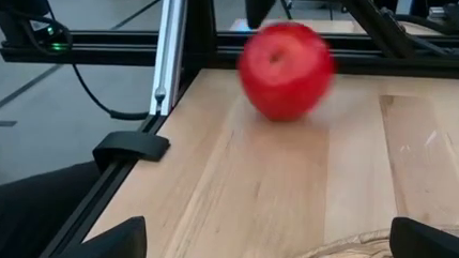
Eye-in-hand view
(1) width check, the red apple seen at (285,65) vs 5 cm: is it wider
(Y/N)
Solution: Y
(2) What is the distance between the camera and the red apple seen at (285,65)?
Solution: 0.274 m
